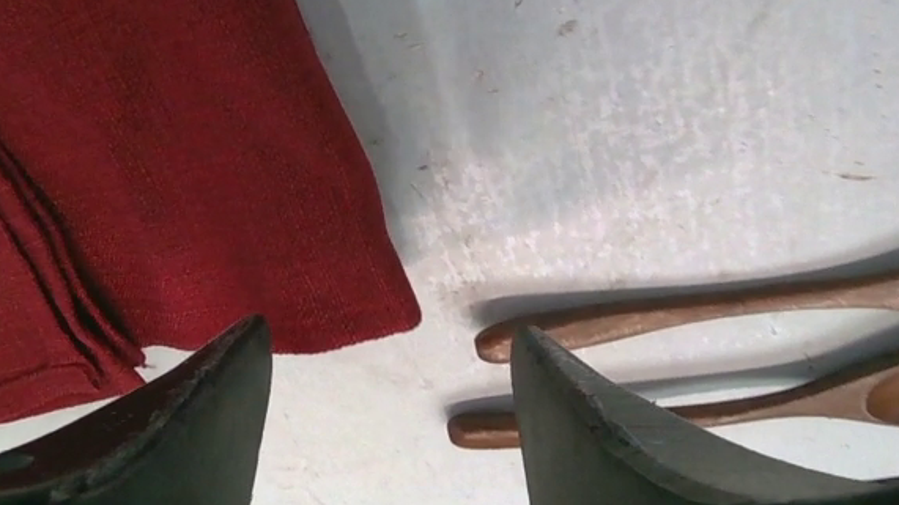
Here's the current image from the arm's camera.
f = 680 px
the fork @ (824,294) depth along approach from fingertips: 1.7 cm
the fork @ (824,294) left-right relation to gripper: Right
